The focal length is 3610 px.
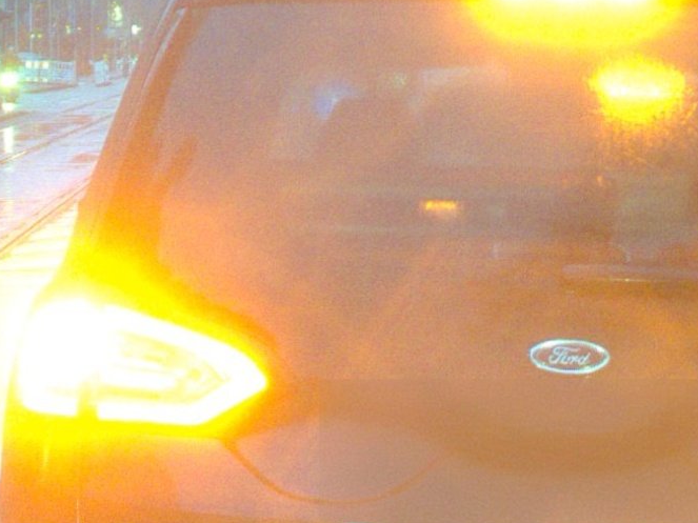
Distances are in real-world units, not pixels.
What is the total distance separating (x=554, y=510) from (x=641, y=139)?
544mm

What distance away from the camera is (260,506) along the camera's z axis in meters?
5.19

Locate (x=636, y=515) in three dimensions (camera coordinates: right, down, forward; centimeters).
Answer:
(41, 36, 512)

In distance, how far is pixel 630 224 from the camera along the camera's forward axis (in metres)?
5.19

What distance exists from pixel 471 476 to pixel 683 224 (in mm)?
470

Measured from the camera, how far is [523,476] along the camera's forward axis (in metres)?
5.19

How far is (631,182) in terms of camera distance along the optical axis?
517cm

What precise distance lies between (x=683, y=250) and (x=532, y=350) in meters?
0.28

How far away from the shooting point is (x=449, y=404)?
519 cm

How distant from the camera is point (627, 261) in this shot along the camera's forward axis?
5.23m

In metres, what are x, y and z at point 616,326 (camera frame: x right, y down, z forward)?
(0.39, 0.09, 5.20)

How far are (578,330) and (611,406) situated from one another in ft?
0.41

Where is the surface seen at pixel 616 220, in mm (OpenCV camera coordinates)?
(384, -58, 5184)

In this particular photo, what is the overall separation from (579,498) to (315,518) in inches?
14.8

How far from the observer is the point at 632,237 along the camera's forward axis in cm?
517

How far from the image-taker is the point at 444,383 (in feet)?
17.1

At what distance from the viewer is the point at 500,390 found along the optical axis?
17.0 feet

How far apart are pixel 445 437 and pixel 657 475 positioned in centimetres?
31
